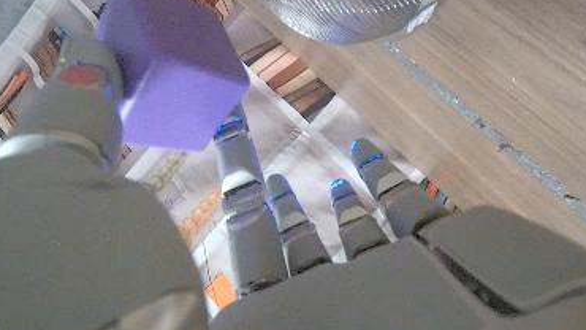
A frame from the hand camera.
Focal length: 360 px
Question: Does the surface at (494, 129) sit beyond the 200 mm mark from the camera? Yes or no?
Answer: Yes.

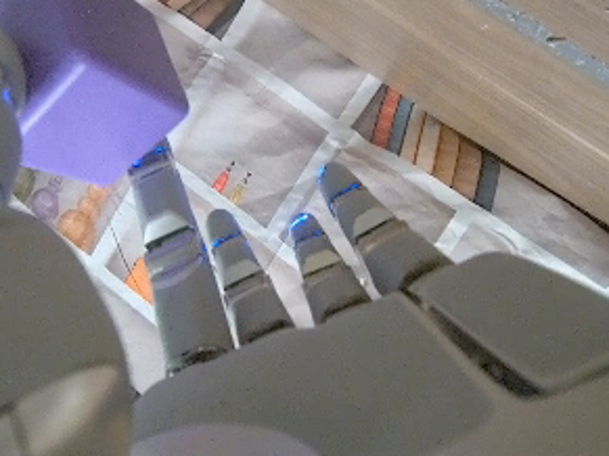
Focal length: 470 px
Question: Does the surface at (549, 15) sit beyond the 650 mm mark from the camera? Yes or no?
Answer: No.

